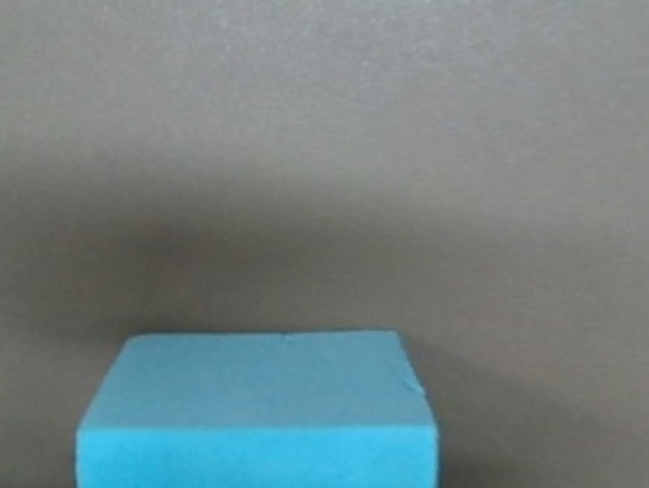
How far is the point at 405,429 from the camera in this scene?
0.150 meters

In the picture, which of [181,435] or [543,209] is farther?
[543,209]

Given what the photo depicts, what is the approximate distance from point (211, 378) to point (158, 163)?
0.171ft

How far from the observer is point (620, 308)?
21.0 cm

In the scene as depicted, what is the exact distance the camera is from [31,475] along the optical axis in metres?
0.210

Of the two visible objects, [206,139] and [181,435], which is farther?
[206,139]

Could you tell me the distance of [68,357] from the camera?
0.206 m

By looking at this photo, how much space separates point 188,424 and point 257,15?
0.299 feet

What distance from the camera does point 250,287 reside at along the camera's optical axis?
205mm

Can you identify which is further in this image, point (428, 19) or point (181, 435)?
point (428, 19)

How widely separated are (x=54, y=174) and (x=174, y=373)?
0.055 meters

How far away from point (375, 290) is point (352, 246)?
1.2 centimetres

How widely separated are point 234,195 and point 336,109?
0.097 feet

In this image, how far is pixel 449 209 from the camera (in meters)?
0.204

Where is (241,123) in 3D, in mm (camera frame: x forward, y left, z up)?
(198, 18, 27)

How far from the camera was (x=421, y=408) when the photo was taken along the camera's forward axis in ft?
0.520

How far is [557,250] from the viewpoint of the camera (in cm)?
20.7

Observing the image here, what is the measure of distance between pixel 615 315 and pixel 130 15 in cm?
13.0

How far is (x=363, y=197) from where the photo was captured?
0.663ft

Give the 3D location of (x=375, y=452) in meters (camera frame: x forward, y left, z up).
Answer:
(0.149, -0.008, -0.034)

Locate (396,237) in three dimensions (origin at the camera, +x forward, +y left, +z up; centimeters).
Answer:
(20.4, -1.6, 0.2)
